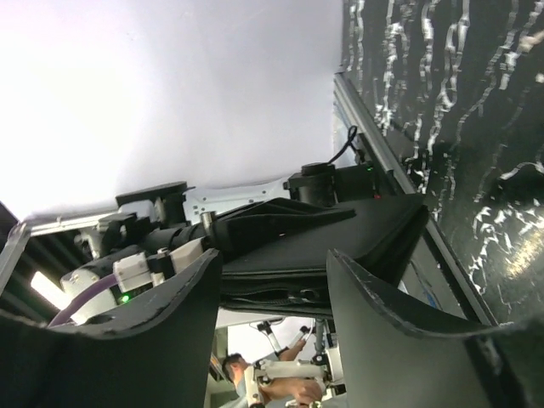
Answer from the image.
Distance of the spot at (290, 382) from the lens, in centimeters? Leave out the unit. 106
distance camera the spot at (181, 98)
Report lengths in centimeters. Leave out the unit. 75
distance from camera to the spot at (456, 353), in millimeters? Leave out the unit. 46
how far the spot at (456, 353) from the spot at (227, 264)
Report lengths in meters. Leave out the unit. 0.17
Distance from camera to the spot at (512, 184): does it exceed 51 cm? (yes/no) no
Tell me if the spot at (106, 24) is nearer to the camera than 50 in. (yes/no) yes
